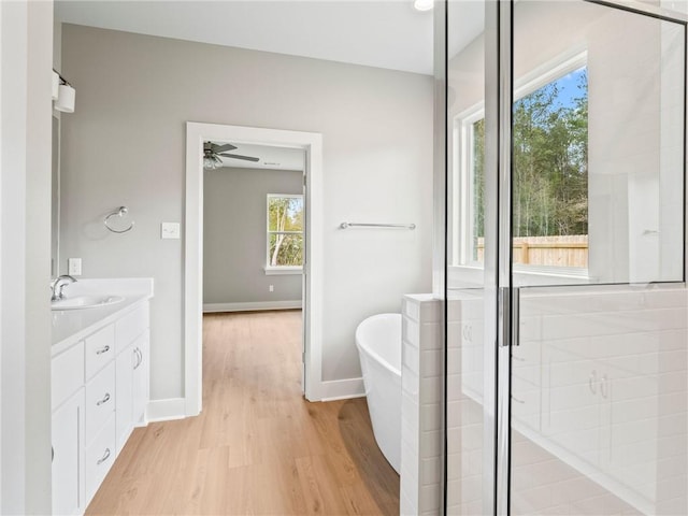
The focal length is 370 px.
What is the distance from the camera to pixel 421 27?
7.86 ft

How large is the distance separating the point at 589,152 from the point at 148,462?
8.01 ft

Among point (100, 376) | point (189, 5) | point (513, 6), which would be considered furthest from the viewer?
point (189, 5)

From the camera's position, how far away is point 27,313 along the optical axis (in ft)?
2.02

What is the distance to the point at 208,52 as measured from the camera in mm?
2574

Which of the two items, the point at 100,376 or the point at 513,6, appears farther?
the point at 100,376

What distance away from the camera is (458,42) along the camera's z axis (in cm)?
118

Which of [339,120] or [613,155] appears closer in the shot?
[613,155]

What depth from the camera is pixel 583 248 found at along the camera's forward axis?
0.99m

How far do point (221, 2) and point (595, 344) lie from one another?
2497 millimetres

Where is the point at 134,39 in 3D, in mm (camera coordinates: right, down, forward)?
(-1395, -1460, 2451)

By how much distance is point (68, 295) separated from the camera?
7.68ft

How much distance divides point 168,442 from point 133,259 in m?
1.18

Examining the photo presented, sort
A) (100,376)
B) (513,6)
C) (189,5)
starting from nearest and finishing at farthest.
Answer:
1. (513,6)
2. (100,376)
3. (189,5)

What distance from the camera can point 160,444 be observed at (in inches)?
85.9

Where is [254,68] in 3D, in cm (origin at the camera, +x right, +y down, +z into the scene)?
(-65, -137, 266)

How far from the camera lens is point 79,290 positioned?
2.37 meters

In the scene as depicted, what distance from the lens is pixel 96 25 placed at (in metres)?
2.36

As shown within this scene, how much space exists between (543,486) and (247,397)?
226 cm

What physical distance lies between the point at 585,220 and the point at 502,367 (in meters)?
0.46

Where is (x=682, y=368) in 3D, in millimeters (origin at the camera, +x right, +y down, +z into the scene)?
(925, 301, 1005)

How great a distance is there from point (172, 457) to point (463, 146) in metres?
2.17

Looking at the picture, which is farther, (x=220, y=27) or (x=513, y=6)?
(x=220, y=27)
